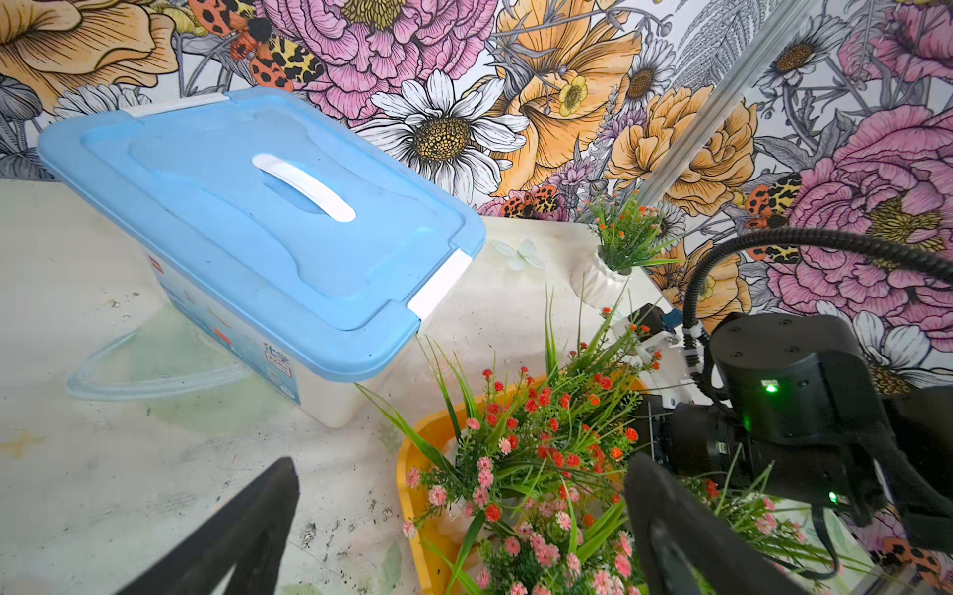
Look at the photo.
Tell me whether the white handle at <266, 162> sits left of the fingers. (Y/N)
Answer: Y.
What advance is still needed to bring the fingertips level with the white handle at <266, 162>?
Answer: 10.8 inches.
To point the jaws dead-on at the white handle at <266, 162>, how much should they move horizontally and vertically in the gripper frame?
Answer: 7.5 inches left and 1.7 inches up.
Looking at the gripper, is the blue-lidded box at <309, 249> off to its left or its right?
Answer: Left.
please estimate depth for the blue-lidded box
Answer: 10.8 inches.
